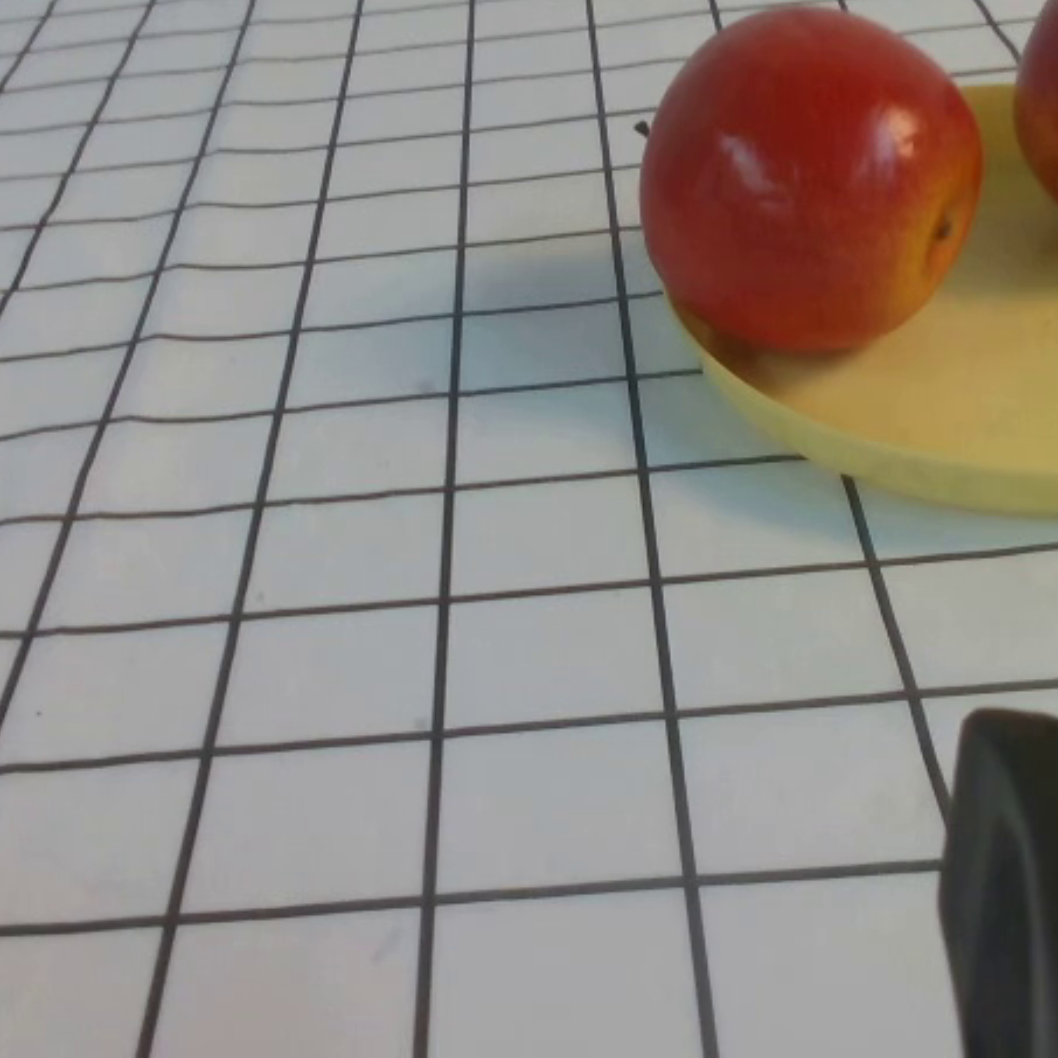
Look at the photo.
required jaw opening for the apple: 8.0 centimeters
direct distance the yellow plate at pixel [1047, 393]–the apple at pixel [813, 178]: 8.2 centimeters
